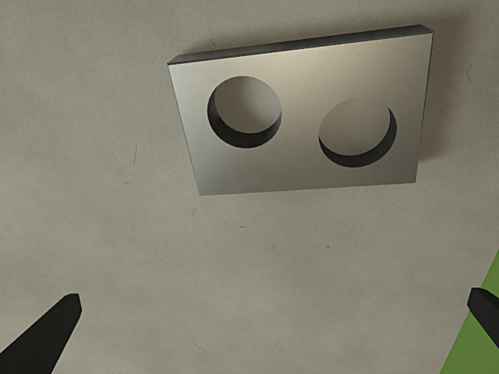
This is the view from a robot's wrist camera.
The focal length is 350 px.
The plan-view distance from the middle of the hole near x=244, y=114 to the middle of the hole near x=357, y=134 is 3.2 cm.
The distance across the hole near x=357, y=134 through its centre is 2.1 cm.
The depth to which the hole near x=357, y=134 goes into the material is 0.8 cm.
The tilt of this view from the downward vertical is 32°.
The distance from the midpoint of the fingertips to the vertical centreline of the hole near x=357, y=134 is 4.2 cm.
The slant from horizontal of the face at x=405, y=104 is 0°.
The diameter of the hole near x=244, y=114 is 2.1 cm.
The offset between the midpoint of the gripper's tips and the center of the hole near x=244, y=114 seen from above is 4.3 cm.
